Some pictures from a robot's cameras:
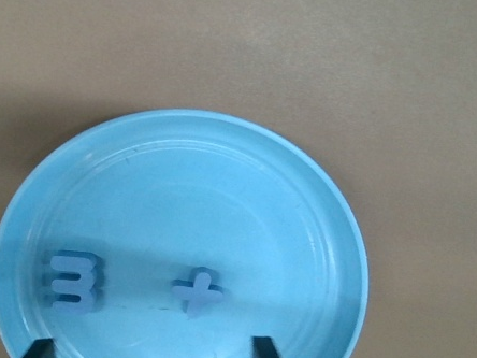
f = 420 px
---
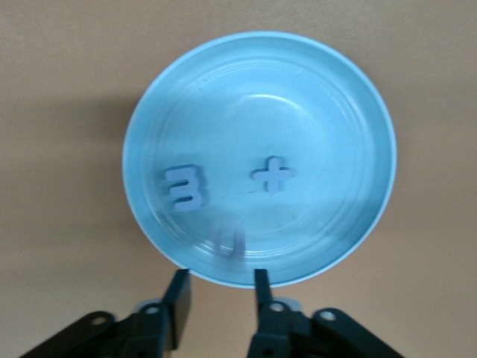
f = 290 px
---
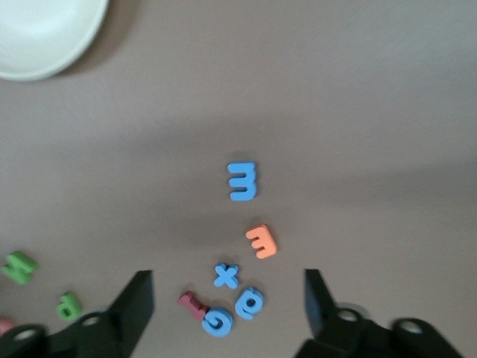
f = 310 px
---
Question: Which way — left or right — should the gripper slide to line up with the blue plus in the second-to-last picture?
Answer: Right

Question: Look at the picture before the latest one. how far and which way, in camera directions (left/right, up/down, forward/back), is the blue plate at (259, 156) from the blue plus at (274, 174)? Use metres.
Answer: Left by 0.012 metres, up by 0.014 metres and back by 0.003 metres

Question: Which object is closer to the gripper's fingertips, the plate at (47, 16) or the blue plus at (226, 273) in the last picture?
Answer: The blue plus

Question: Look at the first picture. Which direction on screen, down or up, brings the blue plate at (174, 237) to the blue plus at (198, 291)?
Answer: Down

